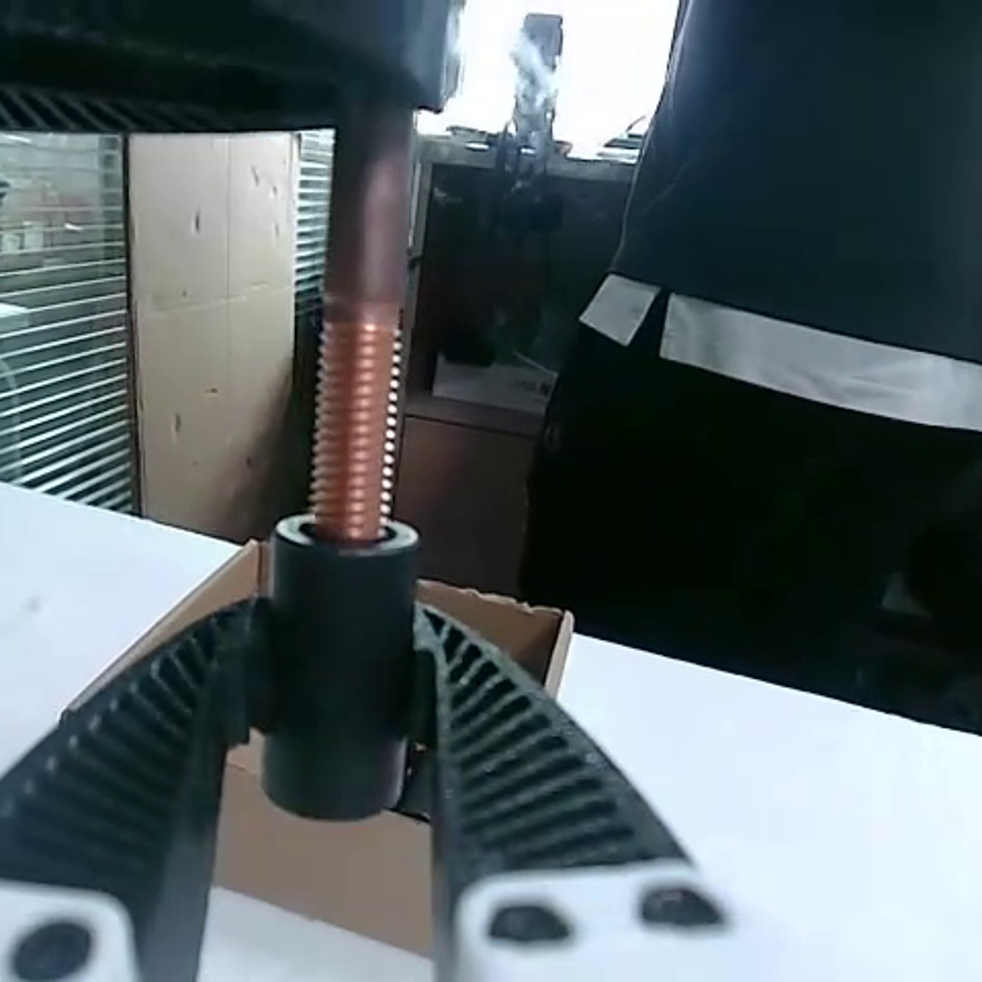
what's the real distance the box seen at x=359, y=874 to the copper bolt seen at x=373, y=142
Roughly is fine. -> 23 centimetres
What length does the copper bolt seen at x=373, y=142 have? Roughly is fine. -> 6 centimetres
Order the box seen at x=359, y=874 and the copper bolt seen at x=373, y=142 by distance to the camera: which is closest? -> The copper bolt
